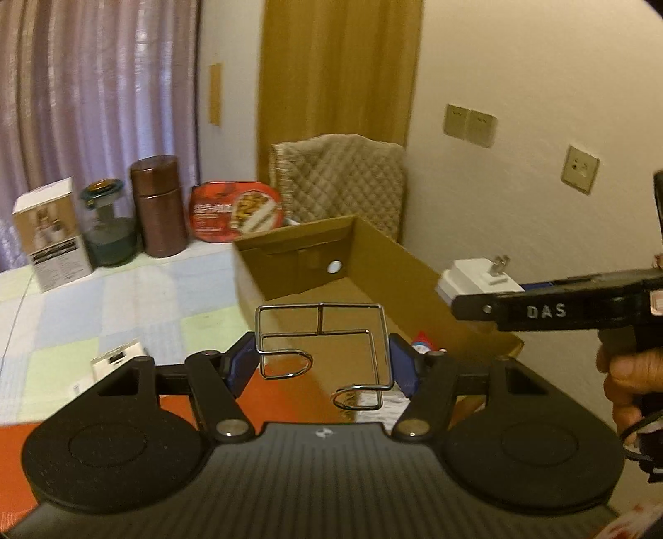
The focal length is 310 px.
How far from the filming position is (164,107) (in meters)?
1.164

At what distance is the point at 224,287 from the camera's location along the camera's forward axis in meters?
0.525

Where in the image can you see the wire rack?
[320, 321]

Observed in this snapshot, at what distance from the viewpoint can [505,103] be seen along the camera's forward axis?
1.988 feet

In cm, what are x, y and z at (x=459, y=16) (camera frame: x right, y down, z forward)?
(38.1, -69.5, 59.9)

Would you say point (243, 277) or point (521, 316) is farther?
point (243, 277)

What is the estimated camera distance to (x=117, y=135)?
1.077 m

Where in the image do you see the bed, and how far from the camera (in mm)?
(124,299), 467 mm

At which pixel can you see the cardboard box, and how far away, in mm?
(373, 265), 496 mm

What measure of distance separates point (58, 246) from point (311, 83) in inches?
26.51

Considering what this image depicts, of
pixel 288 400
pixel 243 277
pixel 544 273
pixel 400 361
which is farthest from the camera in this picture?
pixel 544 273

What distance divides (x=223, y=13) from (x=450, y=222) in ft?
3.305

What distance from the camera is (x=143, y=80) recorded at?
3.270ft

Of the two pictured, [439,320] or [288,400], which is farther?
[439,320]

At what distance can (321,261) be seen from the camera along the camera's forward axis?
519 mm

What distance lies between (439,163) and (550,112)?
0.387 meters

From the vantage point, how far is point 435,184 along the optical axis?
0.883 m

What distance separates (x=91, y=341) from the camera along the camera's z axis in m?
0.376

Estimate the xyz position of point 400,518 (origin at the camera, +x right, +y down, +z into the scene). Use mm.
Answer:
(12, 41, 36)

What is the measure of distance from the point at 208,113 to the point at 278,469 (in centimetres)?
113.1
